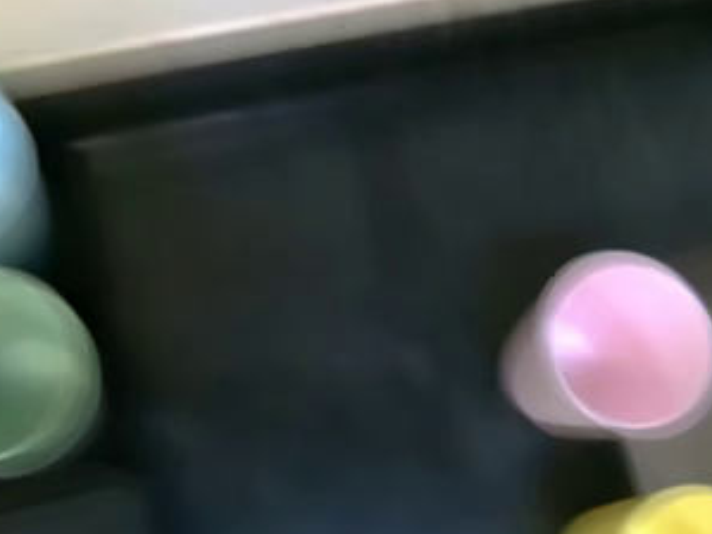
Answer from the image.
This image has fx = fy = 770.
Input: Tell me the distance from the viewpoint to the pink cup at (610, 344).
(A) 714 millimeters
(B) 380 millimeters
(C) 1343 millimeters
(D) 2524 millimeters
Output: B
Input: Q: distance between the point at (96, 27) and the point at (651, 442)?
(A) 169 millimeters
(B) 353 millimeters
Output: B
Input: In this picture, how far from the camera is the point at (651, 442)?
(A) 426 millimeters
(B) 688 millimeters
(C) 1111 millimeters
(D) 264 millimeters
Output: A
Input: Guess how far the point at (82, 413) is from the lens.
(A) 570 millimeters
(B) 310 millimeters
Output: B
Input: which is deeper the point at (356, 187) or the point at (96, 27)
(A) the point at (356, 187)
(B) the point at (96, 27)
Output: A
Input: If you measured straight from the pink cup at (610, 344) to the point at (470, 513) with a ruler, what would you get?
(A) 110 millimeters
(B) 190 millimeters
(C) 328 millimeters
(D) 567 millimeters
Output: A
